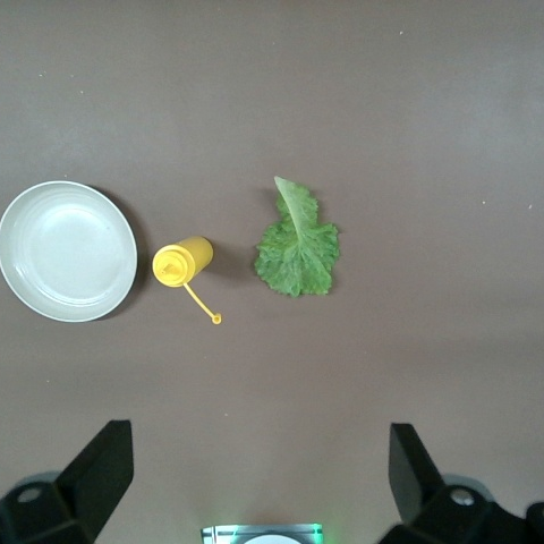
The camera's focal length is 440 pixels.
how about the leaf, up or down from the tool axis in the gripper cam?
Up

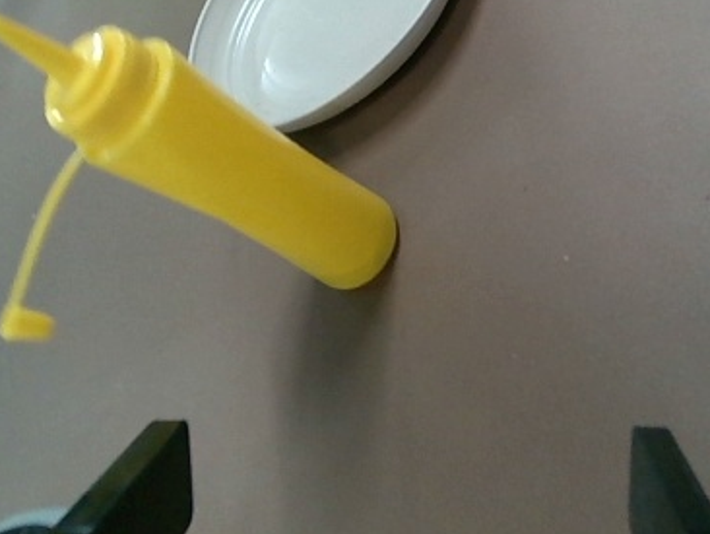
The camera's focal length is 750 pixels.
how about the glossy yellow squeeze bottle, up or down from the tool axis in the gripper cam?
Up

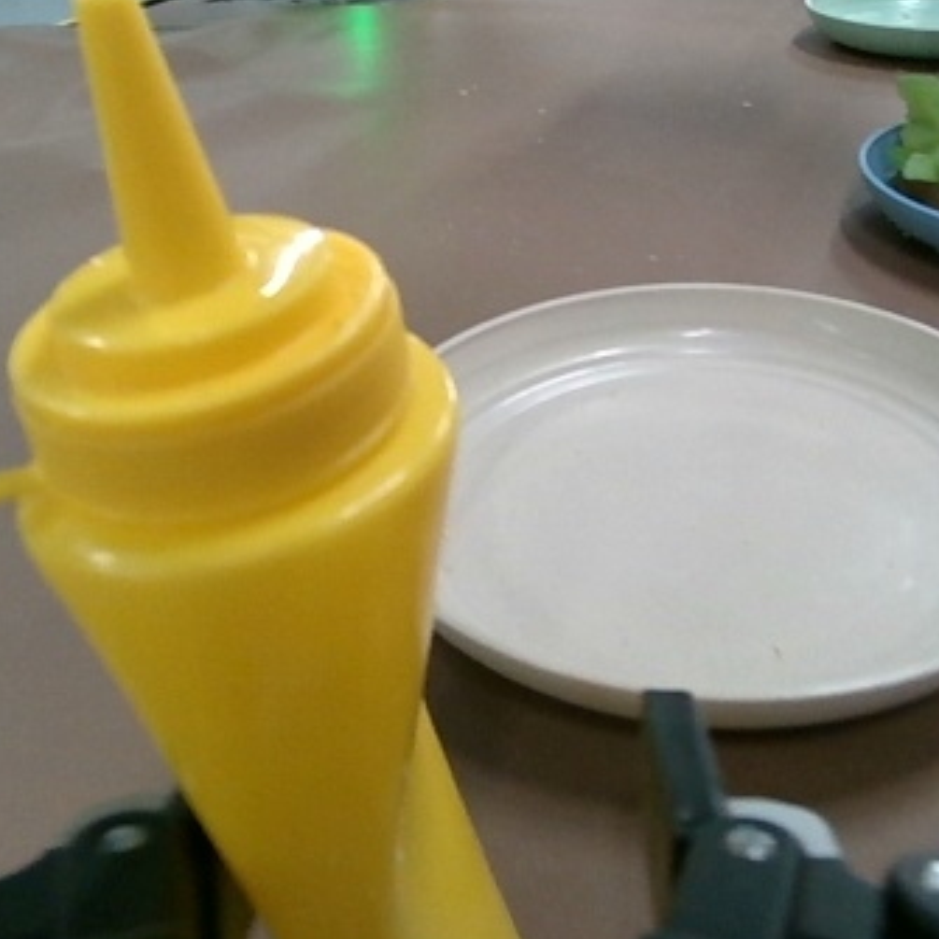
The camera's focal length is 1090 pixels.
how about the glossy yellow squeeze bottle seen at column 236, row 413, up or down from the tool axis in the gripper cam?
Up

